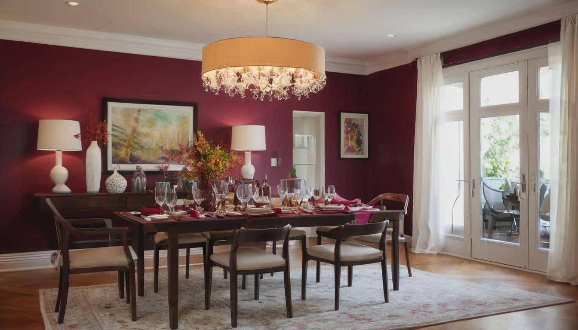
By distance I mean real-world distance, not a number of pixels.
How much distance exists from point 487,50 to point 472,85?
18.7 inches

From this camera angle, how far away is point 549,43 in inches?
201

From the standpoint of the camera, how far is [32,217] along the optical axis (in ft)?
18.6

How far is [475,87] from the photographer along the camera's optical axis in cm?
609

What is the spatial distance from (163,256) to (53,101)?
7.66 feet

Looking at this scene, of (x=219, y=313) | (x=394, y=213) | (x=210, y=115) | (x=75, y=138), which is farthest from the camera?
(x=210, y=115)

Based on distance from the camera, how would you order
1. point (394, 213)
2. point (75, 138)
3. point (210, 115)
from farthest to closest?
point (210, 115)
point (75, 138)
point (394, 213)

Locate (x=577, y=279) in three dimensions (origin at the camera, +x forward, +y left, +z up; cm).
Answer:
(477, -286, -114)

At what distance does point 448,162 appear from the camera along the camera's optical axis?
257 inches

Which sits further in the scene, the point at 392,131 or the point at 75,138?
the point at 392,131

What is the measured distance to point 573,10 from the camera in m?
4.88

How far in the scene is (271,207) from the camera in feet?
14.8

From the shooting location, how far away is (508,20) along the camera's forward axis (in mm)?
5508

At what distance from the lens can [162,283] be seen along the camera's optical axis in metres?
4.78

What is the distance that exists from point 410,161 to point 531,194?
77.1 inches

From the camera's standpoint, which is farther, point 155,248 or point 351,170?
point 351,170

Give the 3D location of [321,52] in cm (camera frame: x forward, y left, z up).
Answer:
(418, -28, 98)

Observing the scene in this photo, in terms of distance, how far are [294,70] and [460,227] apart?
3453mm

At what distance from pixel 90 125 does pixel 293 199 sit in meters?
3.06

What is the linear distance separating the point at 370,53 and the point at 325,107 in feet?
3.57

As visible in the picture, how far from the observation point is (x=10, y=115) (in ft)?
18.4

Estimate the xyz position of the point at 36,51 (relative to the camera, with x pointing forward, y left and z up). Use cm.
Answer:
(571, 299, 135)

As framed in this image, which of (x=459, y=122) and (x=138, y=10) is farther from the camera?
(x=459, y=122)
